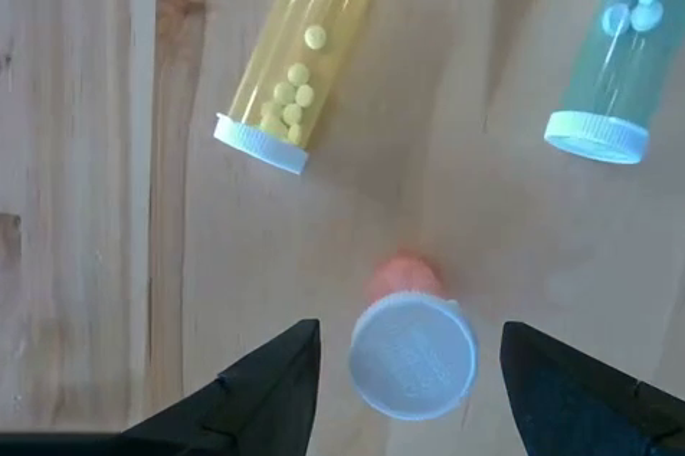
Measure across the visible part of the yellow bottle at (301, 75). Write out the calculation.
True span ≈ 2.4 cm
Endpoints: (252, 55), (331, 87)
Span in the image = √((331 − 252)² + (87 − 55)²) = 85 px
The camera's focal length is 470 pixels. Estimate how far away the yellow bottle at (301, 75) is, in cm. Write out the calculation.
Distance from the camera = focal length × true span ÷ span in the image = 470 × 2.4 ÷ 85 = 13.3 cm
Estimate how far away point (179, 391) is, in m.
0.171
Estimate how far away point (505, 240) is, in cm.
15.6
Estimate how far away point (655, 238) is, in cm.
15.5
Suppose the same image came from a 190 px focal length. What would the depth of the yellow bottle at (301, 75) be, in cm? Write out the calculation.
Distance from the camera = focal length × true span ÷ span in the image = 190 × 2.4 ÷ 85 = 5.4 cm
